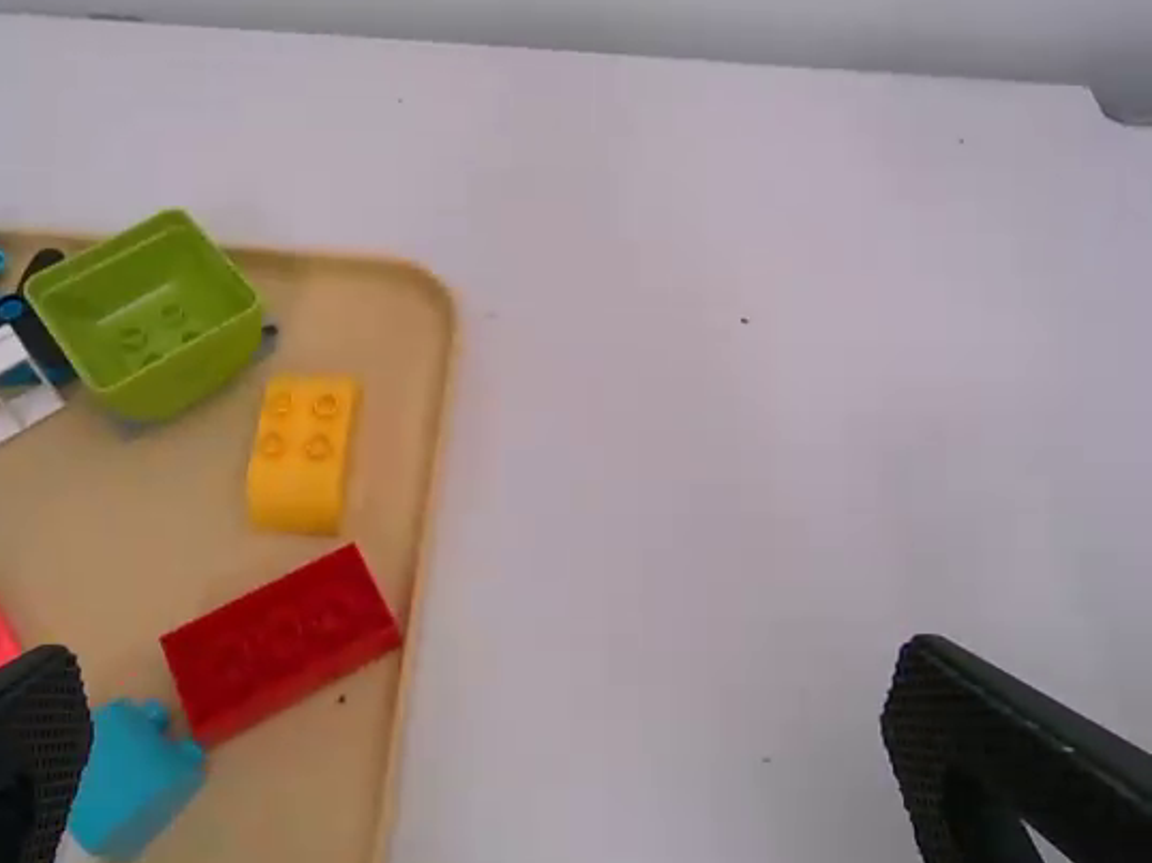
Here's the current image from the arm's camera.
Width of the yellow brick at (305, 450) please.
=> 3.3 centimetres
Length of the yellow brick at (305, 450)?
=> 5.7 centimetres
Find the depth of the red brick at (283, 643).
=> 25.0 centimetres
